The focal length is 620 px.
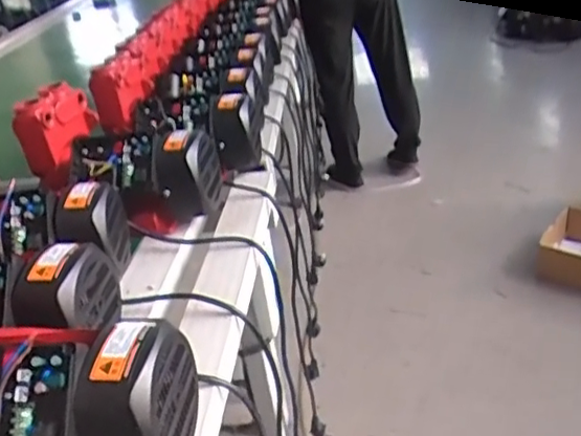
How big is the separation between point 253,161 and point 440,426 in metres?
0.808

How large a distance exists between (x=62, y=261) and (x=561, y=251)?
1.466m

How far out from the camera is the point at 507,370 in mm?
1503

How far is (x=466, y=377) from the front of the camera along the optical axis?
150.0cm

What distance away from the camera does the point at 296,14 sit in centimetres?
209.8

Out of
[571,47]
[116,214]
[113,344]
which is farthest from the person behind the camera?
[571,47]

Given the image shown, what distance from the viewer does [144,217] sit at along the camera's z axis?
0.881 meters

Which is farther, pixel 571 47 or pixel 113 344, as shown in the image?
pixel 571 47

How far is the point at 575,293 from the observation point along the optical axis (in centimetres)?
162.8

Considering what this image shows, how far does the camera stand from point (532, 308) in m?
1.580

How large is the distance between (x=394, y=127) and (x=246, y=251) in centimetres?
192.1

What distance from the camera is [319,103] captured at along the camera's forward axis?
2451 mm

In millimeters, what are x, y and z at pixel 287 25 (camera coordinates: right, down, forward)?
(-10, -619, 1995)

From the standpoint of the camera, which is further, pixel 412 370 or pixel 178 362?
pixel 412 370

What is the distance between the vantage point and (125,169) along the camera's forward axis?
2.734 feet

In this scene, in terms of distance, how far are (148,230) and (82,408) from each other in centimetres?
42.1

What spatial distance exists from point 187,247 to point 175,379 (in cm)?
34.4

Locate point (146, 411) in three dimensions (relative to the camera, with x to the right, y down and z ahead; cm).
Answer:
(-10.8, 14.5, 46.7)

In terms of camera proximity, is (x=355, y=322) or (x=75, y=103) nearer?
(x=75, y=103)

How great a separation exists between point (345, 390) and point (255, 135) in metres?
0.739

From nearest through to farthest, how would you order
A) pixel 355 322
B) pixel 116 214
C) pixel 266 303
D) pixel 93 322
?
pixel 93 322, pixel 116 214, pixel 266 303, pixel 355 322

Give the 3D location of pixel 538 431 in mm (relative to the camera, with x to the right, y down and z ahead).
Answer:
(560, 481, 1385)

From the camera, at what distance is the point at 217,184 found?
95.1cm
